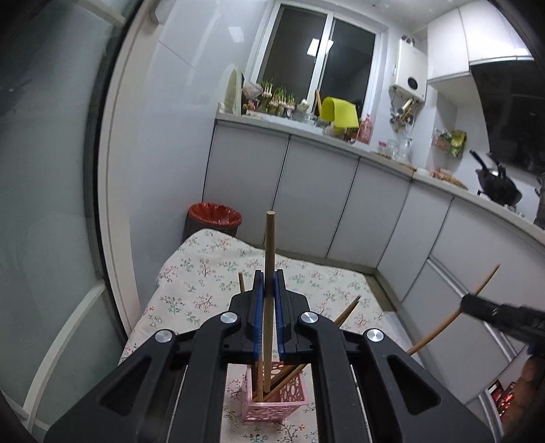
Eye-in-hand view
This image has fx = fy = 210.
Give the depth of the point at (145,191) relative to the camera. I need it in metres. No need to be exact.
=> 0.54 metres
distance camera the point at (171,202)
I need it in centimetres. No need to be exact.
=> 75 centimetres
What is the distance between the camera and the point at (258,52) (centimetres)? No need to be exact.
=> 136 centimetres
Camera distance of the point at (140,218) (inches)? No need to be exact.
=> 21 inches
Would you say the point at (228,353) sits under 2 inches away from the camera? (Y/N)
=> N
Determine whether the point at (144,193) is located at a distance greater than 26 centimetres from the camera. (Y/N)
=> Y
